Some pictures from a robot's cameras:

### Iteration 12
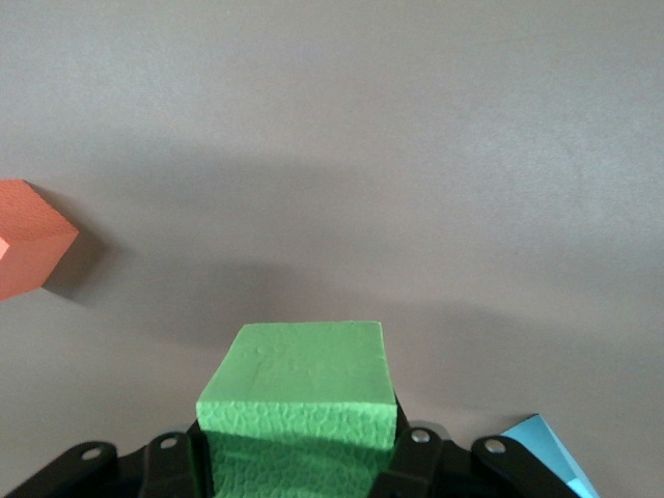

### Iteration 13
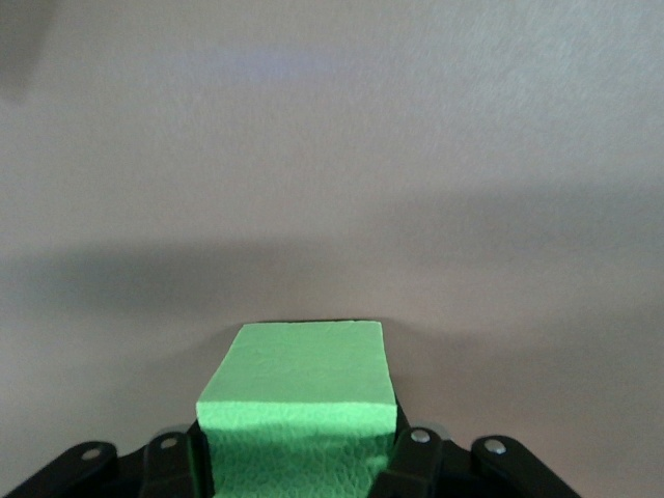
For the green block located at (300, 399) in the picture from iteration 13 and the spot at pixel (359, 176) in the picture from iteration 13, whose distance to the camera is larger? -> The spot at pixel (359, 176) in the picture from iteration 13.
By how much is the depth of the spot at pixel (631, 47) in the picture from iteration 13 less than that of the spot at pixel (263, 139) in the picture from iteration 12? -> 12.2 centimeters.
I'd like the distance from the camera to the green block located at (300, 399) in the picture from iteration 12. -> ~11.7 centimeters.
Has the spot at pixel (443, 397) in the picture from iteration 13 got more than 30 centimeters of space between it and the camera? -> No.
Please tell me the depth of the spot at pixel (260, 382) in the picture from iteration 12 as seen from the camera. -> ~12.8 centimeters.
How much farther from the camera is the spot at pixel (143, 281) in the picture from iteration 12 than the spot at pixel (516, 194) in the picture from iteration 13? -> 14.2 centimeters.
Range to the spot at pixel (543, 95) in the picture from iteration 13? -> ~15.4 centimeters.
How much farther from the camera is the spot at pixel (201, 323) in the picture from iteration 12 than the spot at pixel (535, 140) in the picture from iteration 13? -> 14.7 centimeters.
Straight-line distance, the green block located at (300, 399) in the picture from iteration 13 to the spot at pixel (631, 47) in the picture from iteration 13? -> ~17.2 centimeters.
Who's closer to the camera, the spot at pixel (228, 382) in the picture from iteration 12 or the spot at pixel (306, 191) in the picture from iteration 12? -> The spot at pixel (228, 382) in the picture from iteration 12.
